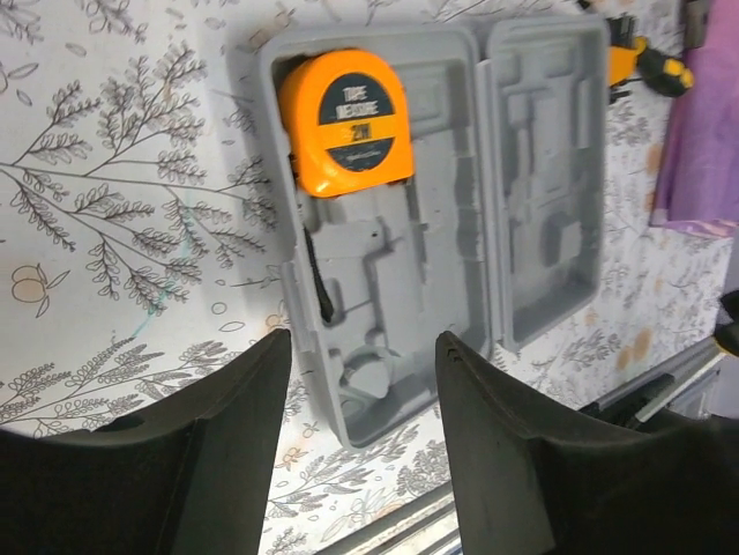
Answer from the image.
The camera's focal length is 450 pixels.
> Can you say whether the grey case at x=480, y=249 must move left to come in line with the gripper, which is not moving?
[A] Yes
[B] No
A
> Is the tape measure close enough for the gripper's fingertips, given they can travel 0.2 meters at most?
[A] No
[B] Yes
B
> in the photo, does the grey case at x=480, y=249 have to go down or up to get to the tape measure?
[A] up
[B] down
A
